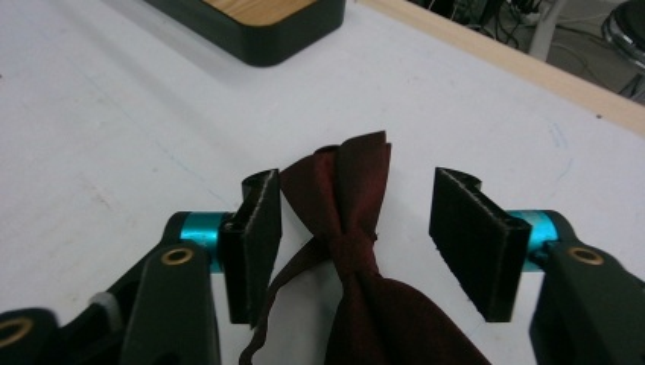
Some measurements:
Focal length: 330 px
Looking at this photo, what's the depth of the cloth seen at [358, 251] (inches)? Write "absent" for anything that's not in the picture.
4.4 inches.
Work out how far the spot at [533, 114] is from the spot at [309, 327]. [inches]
7.3 inches.
